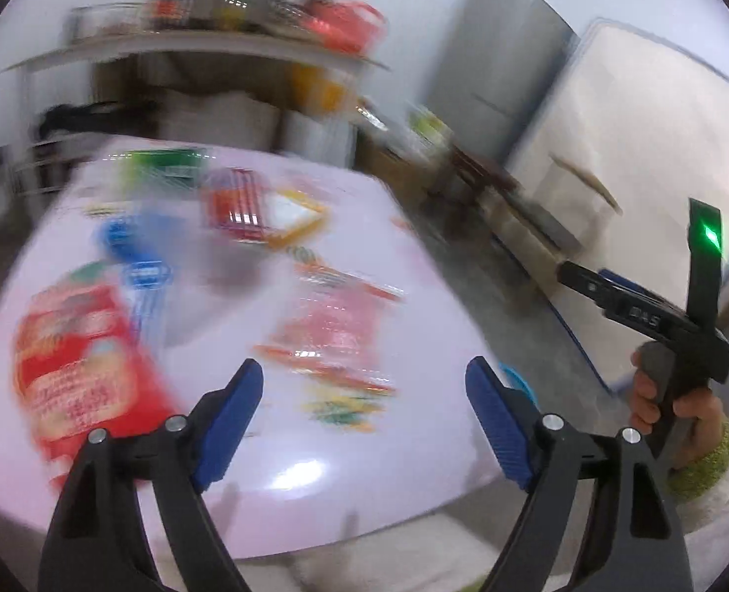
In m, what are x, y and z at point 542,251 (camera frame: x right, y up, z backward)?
(1.002, 0.239, -1.496)

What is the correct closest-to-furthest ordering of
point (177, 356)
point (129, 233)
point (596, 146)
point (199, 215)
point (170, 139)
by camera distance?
point (177, 356) → point (129, 233) → point (199, 215) → point (170, 139) → point (596, 146)

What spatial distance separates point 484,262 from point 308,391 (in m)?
1.49

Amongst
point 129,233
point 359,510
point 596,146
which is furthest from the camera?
point 596,146

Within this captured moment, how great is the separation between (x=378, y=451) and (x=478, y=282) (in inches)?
50.55

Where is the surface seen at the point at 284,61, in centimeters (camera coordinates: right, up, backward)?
(-43.7, 125.5, -124.0)

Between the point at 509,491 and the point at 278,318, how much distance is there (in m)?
0.83

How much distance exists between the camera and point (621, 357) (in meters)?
1.06

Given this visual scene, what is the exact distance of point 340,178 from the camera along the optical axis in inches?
22.35

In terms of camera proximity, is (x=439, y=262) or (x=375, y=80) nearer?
(x=439, y=262)

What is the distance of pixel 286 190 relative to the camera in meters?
0.41

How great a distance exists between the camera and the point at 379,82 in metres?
1.77

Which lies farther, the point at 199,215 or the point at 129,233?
the point at 199,215

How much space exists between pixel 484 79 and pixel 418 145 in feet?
2.00

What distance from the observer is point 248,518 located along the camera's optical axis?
15.6 cm

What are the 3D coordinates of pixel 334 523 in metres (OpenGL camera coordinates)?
(-0.021, -0.163, -0.172)

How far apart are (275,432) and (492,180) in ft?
4.74

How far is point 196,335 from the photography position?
0.24m

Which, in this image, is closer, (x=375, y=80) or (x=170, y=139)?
(x=170, y=139)

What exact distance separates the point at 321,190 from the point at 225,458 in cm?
48.8

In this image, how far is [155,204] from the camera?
35.1cm

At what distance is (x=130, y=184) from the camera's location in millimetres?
328

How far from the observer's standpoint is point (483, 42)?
126.7 cm
